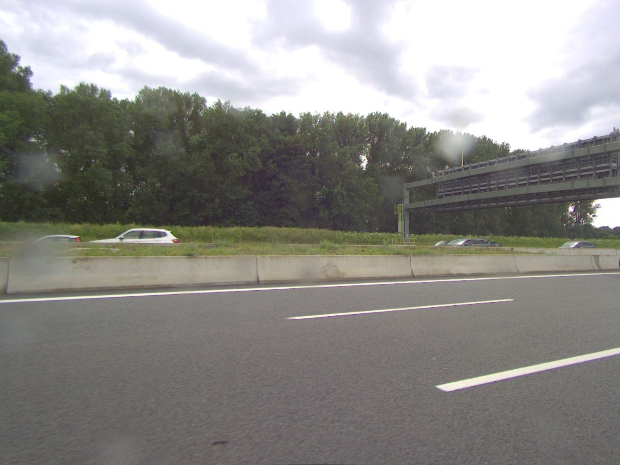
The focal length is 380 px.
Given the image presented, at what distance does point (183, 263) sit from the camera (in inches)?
423

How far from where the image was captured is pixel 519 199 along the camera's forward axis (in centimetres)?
4083

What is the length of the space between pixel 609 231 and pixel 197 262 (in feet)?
51.9

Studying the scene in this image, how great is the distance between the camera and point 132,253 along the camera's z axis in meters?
11.0

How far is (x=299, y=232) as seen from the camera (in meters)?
55.2

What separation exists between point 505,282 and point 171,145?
2623 inches

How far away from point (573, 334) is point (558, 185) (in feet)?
120

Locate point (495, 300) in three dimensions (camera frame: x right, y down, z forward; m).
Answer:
(4.30, 1.52, 8.71)

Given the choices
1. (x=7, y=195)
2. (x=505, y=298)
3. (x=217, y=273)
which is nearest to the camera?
(x=505, y=298)

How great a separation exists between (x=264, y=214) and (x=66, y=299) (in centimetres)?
6895

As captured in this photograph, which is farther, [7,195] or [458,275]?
[7,195]

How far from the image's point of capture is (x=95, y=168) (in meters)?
62.3

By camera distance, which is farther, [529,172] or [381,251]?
[529,172]

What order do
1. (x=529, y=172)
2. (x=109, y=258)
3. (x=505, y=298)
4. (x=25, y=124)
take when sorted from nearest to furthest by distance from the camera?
(x=505, y=298), (x=109, y=258), (x=529, y=172), (x=25, y=124)

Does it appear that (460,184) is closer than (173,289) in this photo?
No

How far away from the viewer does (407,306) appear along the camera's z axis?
307 inches

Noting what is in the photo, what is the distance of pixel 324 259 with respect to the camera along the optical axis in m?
12.7

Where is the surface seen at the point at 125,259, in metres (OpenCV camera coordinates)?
(-4.84, 0.69, 10.14)

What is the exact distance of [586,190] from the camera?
3371 centimetres

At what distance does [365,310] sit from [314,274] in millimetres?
5112

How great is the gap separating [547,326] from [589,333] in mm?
616

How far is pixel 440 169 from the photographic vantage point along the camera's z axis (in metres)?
51.2

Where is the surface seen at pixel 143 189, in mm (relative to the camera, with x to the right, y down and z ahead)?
(-28002, -6964, 65292)
